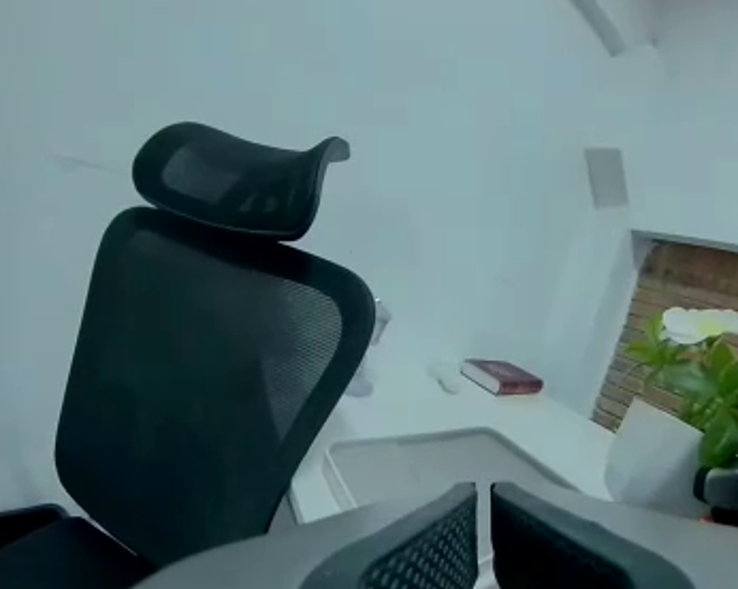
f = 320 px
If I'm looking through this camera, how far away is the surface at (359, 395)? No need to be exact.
0.61 metres
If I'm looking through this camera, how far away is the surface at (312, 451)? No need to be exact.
0.39 metres
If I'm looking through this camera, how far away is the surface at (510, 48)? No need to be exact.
0.73 metres
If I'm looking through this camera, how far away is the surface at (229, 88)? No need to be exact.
0.57 metres
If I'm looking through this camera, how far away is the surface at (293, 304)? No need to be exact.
0.40 metres
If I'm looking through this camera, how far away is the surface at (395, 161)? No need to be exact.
0.72 metres
